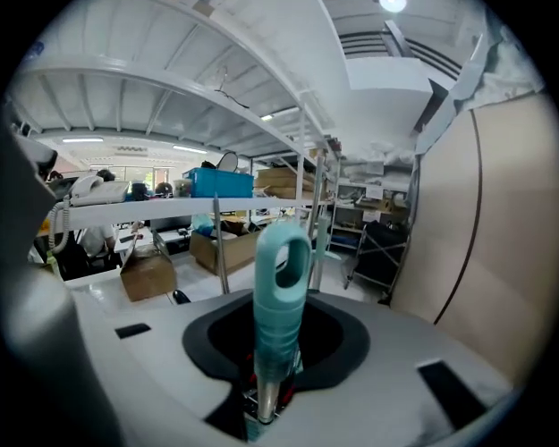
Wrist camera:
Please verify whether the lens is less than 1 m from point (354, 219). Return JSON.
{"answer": false}

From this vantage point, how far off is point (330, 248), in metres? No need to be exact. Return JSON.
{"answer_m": 2.76}

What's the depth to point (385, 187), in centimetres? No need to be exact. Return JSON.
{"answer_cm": 197}

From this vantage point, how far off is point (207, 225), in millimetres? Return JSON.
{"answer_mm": 801}

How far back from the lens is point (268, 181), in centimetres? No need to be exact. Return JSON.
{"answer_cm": 126}

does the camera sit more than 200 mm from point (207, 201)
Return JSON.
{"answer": true}

